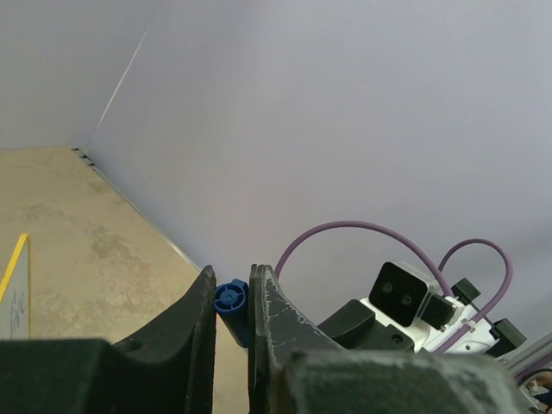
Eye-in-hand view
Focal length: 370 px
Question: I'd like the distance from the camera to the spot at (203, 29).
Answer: It's about 30.7 inches away.

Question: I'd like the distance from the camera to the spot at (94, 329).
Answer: It's about 22.2 inches away.

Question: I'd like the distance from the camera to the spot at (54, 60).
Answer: It's about 27.0 inches away.

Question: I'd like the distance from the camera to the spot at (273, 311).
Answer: It's about 3.7 inches away.

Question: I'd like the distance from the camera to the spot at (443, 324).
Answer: It's about 11.2 inches away.

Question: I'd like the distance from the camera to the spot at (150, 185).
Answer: It's about 35.6 inches away.

